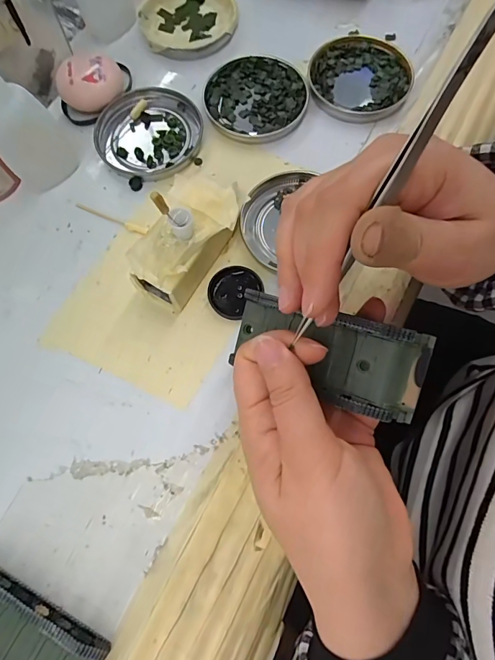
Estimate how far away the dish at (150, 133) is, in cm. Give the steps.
Edges: (93, 137), (202, 137)
Real span ≈ 8.3 cm
Span in pixels = 202 - 93 = 109 px
Focal length ≈ 400 px
Depth = focal length · real span / span in pixels = 400 · 8.3 / 109 = 30.5 cm
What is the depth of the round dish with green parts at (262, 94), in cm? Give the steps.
Edges: (203, 99), (309, 99)
Real span ≈ 8.2 cm
Span in pixels = 309 - 203 = 106 px
Depth = focal length · real span / span in pixels = 400 · 8.2 / 106 = 30.9 cm
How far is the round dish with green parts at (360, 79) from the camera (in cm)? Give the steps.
Edges: (307, 77), (413, 77)
Real span ≈ 8.3 cm
Span in pixels = 413 - 307 = 106 px
Depth = focal length · real span / span in pixels = 400 · 8.3 / 106 = 31.3 cm
